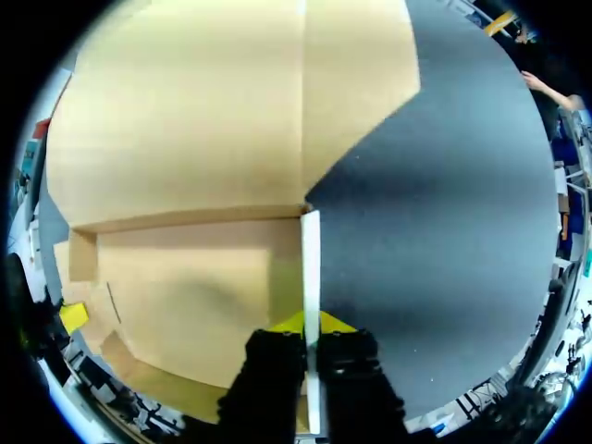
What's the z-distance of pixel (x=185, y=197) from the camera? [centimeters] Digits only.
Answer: 9.5
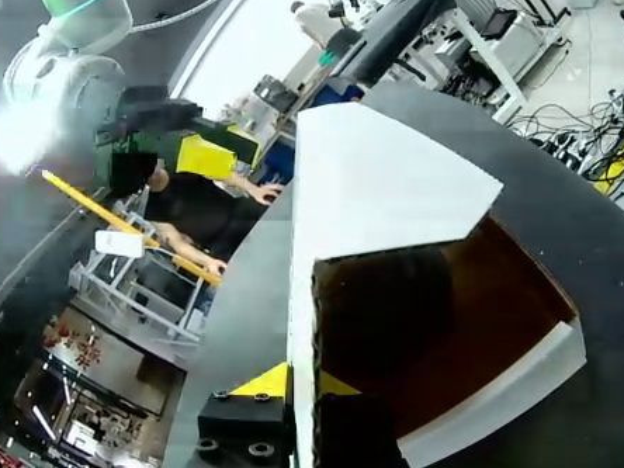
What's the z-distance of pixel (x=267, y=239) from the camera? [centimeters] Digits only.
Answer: 58.0
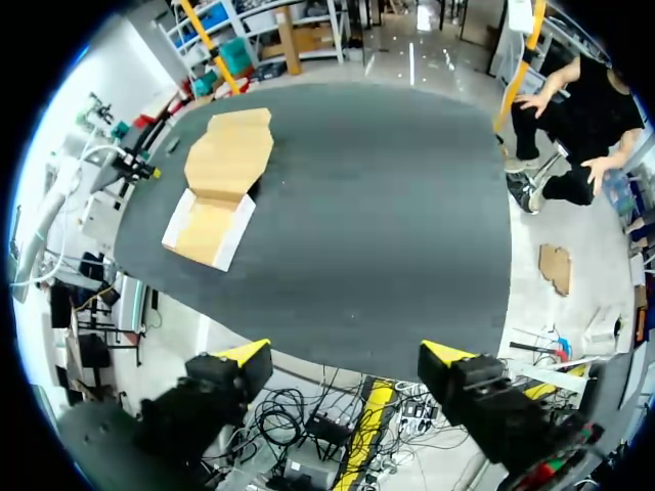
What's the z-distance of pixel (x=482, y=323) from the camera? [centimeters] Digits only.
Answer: 28.9
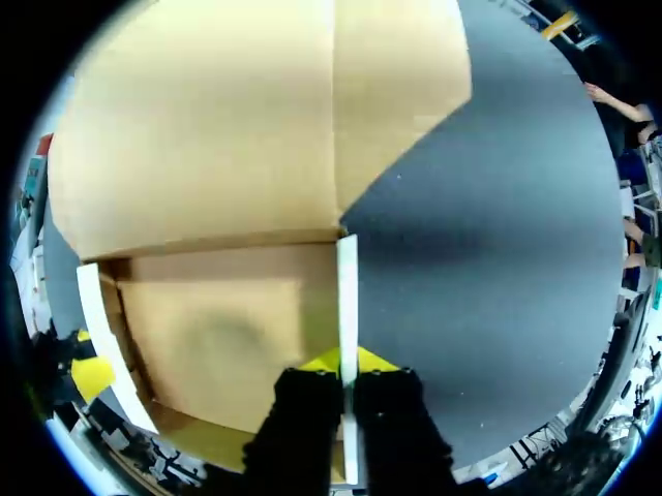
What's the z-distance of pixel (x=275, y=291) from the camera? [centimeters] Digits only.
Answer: 10.1
